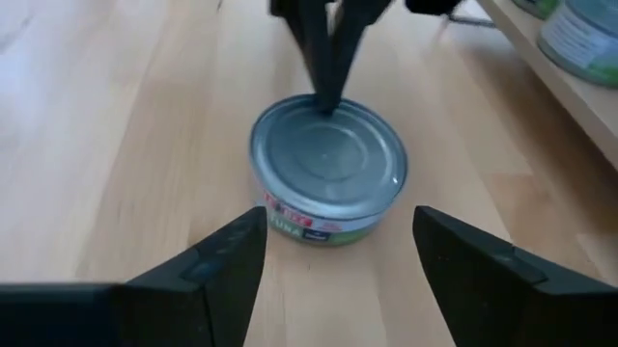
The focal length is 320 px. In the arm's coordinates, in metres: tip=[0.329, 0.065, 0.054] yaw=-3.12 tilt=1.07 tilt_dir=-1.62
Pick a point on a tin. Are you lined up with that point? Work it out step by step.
Tin: at (327, 165)
Going straight down, the gripper lands at: (314, 297)
Gap right in the image: about 0.002 m
Gap up in the image: about 0.056 m
Image right, in the arm's axes = (cos(yaw), sin(yaw)) = (cos(-3.12), sin(-3.12)) = (-1.000, -0.022)
Image up, in the arm's axes = (-sin(yaw), cos(yaw)) = (0.022, -1.000)
Move = gap right * image right + gap up * image up = 0.002 * (-1.000, -0.022) + 0.056 * (0.022, -1.000) = (-0.001, -0.056) m
New position = tip + move = (0.329, 0.065) + (-0.001, -0.056) = (0.328, 0.009) m
Length of the move = sqrt((-0.001)^2 + (-0.056)^2) = 0.056 m
Lined up (within 0.02 m)? 0.056 >= 0.02, so no
